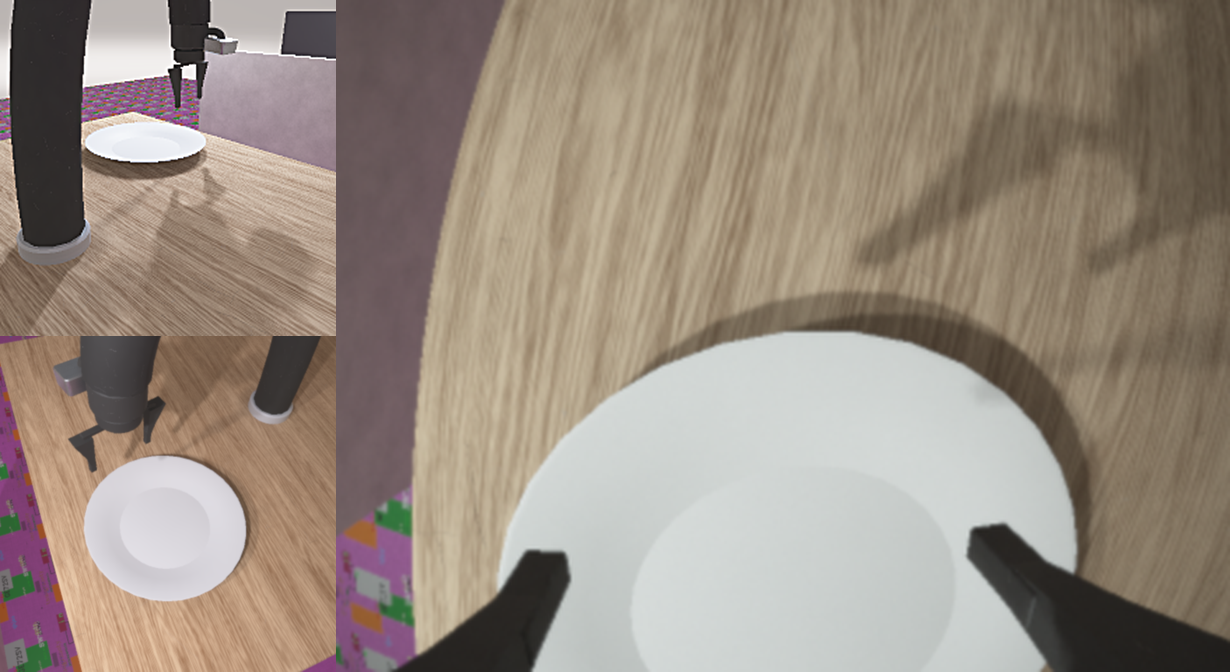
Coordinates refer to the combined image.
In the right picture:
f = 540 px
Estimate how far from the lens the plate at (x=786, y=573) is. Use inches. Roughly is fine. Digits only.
8
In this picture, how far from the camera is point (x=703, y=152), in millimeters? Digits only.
200
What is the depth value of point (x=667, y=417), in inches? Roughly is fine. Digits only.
7
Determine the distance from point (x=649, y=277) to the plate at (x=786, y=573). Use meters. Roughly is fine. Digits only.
0.13
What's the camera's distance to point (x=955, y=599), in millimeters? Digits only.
226
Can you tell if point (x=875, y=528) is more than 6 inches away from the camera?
yes
